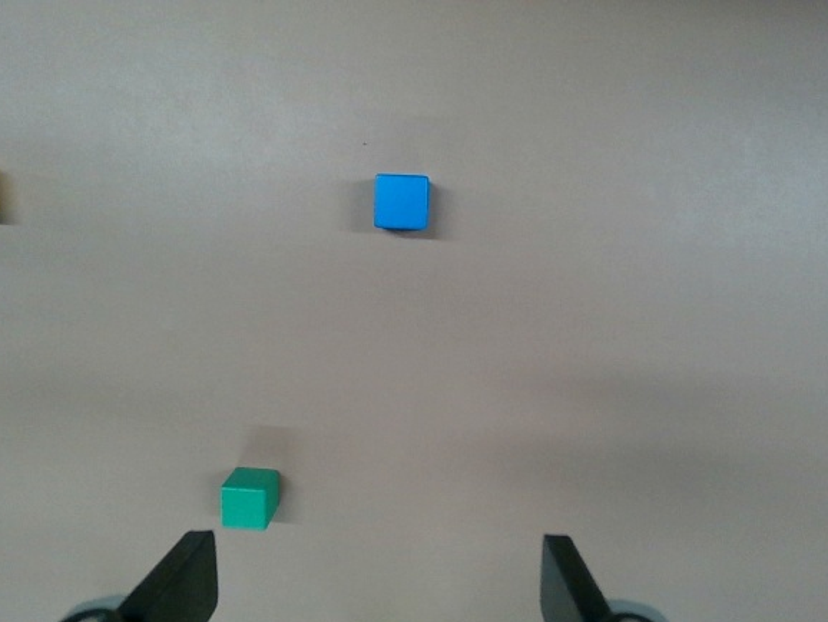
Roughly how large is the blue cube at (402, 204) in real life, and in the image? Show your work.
Real span ≈ 5.3 cm
Edges: (402, 174), (402, 231)
Span in pixels = 231 - 174 = 57 px
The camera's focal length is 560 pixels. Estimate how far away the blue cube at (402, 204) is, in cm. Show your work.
Depth = focal length * real span / span in pixels = 560 * 5.3 / 57 = 52.1 cm
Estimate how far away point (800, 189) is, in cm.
56.0
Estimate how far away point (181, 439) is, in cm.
63.4
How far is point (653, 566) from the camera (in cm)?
65.9
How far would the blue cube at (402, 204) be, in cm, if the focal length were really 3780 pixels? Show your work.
Depth = focal length * real span / span in pixels = 3780 * 5.3 / 57 = 351.5 cm
